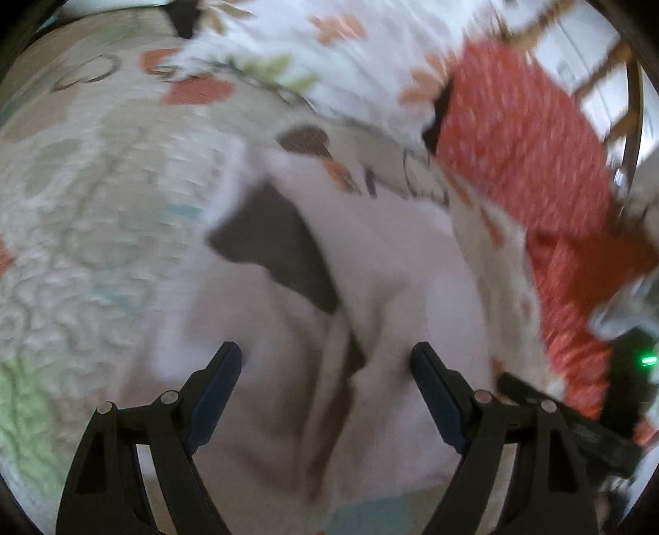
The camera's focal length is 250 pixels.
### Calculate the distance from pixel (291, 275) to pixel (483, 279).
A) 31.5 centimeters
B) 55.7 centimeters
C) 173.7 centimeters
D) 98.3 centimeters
A

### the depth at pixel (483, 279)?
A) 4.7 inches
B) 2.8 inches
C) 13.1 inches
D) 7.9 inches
C

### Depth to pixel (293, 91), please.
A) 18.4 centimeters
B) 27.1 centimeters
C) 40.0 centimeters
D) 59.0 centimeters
B

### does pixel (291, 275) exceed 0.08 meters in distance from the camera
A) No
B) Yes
B

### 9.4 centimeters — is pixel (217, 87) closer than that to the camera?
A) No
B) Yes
A

